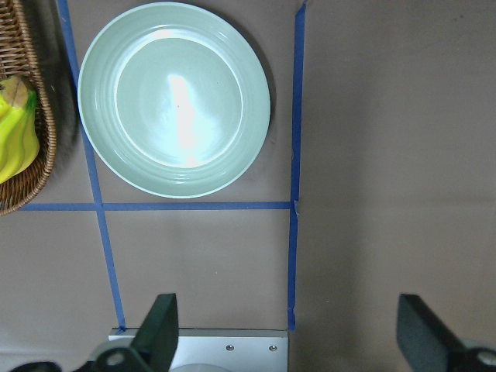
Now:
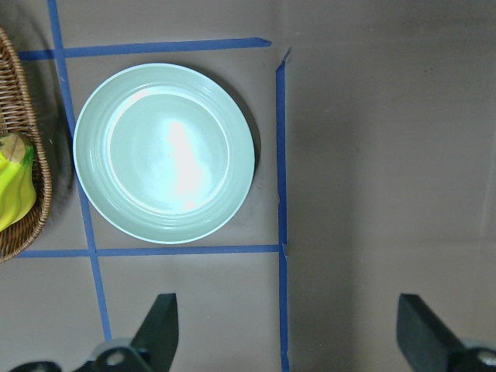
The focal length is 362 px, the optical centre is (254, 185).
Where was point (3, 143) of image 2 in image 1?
[4, 87]
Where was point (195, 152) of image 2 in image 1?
[207, 102]
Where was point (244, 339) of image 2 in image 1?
[252, 295]
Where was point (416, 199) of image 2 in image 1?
[433, 157]
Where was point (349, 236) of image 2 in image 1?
[362, 194]
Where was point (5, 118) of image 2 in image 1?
[3, 61]
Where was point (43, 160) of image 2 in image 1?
[47, 107]
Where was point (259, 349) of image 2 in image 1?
[266, 304]
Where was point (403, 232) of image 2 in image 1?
[417, 191]
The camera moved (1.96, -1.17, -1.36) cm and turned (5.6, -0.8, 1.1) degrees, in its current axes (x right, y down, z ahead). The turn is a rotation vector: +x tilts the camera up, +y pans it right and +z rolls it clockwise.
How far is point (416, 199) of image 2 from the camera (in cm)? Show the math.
Same point in image 1: (433, 157)
Lens distortion: small
With the camera's turn undone = (433, 157) rotated by (-5.6, 0.8, -1.1) degrees = (439, 189)
Disparity in x = 439 - 416 = 23 px
Pixels from centre = 439 - 254 = 185 px
Depth = (focal length × move right - pixels from centre × move ahead) / disparity = (362 × 1.96 - 185 × (-1.36)) / 23 = (709.52 - (-251.6)) / 23 = 961.12 / 23 = 41.8 cm
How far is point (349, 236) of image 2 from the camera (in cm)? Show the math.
Same point in image 1: (362, 194)
Lens distortion: small
With the camera's turn undone = (362, 194) rotated by (-5.6, 0.8, -1.1) degrees = (369, 228)
Disparity in x = 369 - 349 = 20 px
Pixels from centre = 369 - 254 = 115 px
Depth = (focal length × move right - pixels from centre × move ahead) / disparity = (362 × 1.96 - 115 × (-1.36)) / 20 = (709.52 - (-156.4)) / 20 = 865.92 / 20 = 43.3 cm
